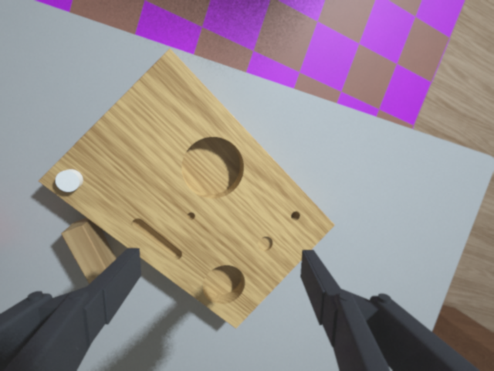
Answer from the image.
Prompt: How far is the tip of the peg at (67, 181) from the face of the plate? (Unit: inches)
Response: 0.3

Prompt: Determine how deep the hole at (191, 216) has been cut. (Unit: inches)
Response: 0.2

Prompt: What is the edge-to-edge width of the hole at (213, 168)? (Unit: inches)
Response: 1.8

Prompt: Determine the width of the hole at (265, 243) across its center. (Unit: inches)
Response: 0.5

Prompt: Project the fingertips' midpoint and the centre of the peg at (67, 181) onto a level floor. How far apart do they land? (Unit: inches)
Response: 3.9

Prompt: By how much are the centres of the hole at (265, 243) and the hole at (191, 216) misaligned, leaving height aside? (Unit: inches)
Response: 2.6

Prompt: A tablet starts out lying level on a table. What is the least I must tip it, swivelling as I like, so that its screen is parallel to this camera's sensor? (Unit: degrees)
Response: 17

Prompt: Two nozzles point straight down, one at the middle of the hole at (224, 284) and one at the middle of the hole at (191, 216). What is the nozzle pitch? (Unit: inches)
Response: 2.6

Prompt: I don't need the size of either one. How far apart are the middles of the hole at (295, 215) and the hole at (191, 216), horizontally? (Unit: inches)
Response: 3.3

